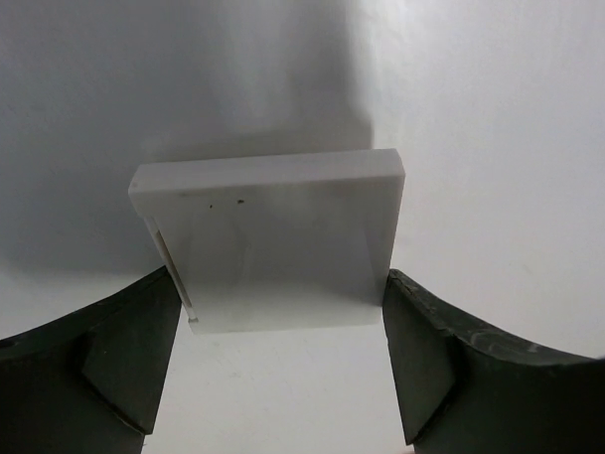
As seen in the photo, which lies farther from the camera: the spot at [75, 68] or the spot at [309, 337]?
the spot at [309, 337]

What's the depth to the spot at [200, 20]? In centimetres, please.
approx. 9.1 cm

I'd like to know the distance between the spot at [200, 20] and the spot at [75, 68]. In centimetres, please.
approx. 3.3 cm

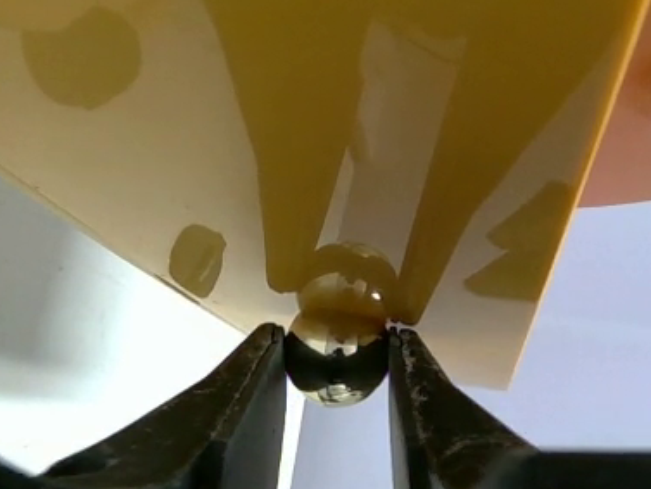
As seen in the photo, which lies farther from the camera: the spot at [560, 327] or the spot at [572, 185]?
the spot at [560, 327]

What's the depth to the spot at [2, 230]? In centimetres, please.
approx. 23.7 cm

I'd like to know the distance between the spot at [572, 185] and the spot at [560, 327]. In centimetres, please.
approx. 62.6 cm

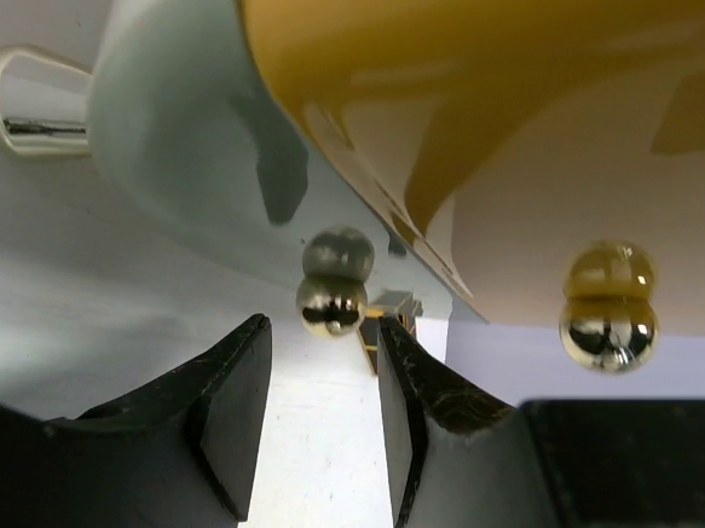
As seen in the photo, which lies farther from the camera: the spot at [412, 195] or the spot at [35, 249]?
the spot at [35, 249]

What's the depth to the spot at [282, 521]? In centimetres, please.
approx. 24.2 cm

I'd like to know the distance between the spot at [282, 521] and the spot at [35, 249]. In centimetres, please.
approx. 18.9 cm

